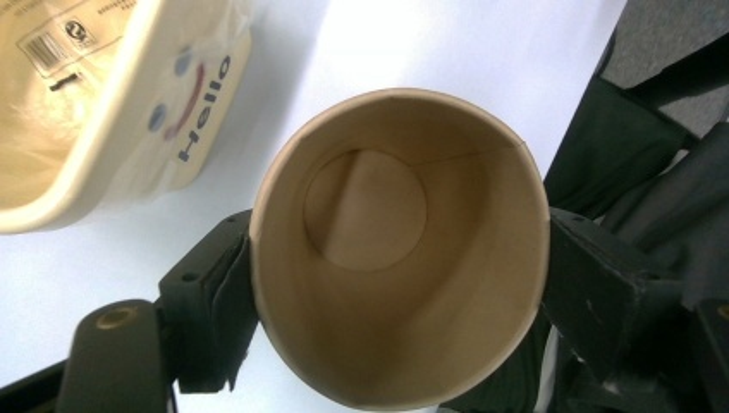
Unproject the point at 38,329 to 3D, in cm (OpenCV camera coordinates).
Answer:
(-23.1, 8.8, 26.3)

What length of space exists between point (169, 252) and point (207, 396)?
114 millimetres

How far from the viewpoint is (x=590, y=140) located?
384 millimetres

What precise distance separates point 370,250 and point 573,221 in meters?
0.094

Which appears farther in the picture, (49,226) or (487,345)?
(49,226)

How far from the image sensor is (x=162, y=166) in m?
0.194

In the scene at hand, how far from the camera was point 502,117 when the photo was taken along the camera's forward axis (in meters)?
0.293

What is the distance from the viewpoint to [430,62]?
0.282m

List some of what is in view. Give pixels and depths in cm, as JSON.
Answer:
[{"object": "brown paper cup", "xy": [399, 246], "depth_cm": 16.3}]

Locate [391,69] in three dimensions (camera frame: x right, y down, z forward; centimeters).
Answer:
(2.1, -10.2, 27.9)

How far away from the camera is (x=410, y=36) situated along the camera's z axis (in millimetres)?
279

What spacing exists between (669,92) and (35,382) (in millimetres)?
649

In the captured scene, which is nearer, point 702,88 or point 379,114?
point 379,114

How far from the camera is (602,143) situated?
386 mm

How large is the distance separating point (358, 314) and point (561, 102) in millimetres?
270

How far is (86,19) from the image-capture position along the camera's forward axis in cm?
23.6

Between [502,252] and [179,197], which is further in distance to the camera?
[179,197]

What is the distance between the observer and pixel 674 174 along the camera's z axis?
1.093 feet
